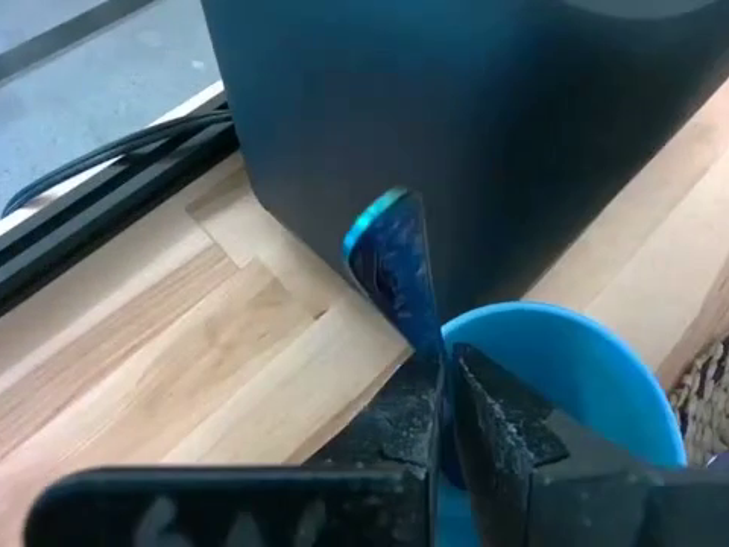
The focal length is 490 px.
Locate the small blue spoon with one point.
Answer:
(398,265)

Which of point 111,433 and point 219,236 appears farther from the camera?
point 219,236

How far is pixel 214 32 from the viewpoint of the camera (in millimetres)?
144

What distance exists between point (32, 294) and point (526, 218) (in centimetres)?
22.4

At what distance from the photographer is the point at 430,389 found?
79mm

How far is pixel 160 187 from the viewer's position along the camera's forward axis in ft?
0.809

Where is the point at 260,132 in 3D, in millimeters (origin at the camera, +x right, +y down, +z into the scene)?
(-35, -48, 172)

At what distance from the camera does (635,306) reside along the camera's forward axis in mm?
240

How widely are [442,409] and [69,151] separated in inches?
55.43

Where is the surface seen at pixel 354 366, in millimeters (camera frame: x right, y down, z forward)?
(-4, 43, 225)

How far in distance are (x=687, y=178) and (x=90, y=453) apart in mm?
331

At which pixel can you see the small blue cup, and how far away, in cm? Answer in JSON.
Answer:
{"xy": [580, 373], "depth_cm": 14.1}

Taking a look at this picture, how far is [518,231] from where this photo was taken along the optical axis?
0.122m

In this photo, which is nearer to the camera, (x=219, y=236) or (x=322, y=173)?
(x=322, y=173)

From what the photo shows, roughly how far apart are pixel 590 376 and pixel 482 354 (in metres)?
0.062

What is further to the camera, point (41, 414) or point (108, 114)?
point (108, 114)

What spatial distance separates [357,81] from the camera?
11.0 centimetres

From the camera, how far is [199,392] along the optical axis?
0.220m

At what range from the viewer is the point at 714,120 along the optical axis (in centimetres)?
28.4
